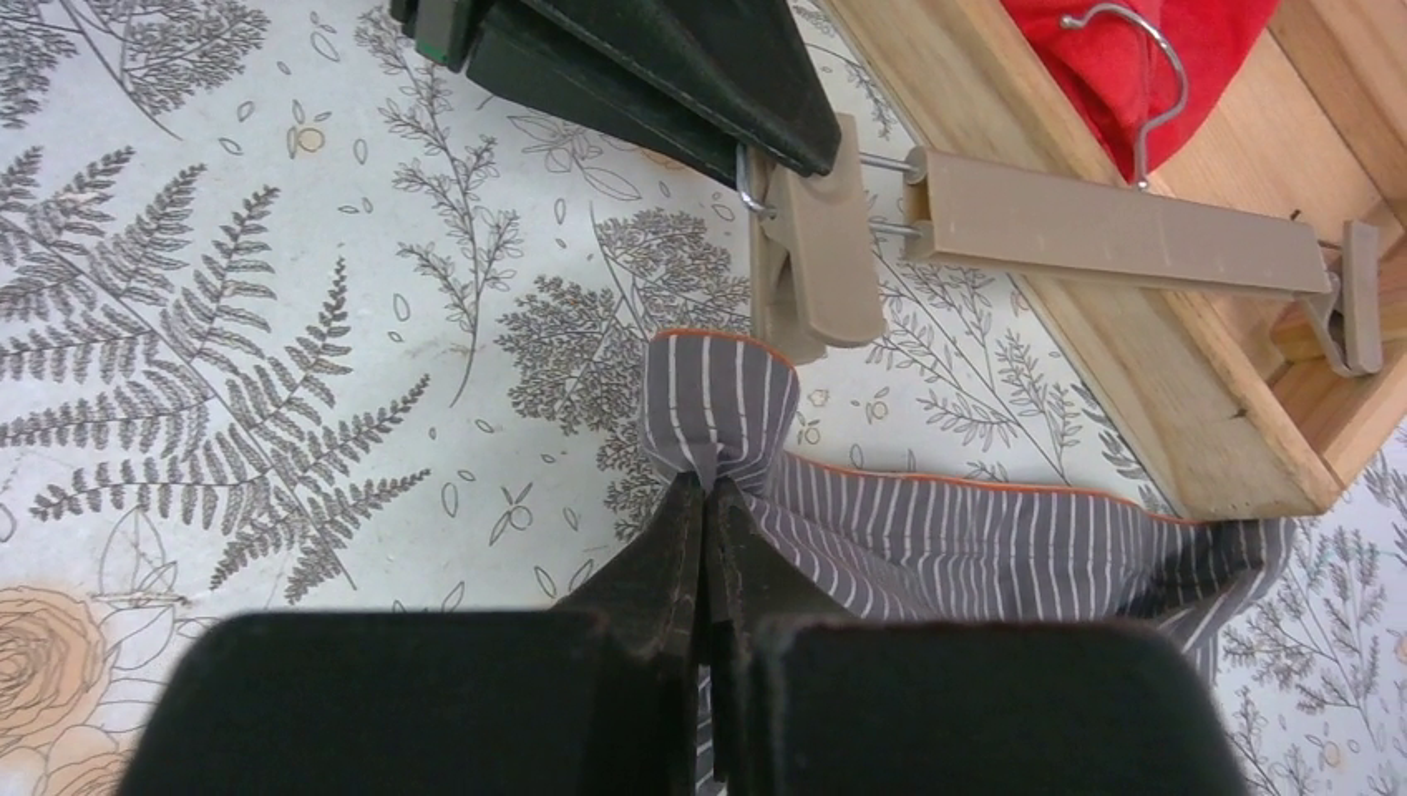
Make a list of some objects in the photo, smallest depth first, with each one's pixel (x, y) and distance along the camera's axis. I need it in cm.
wooden box: [1225, 402], 24.4 cm
red cloth: [1112, 72], 26.1 cm

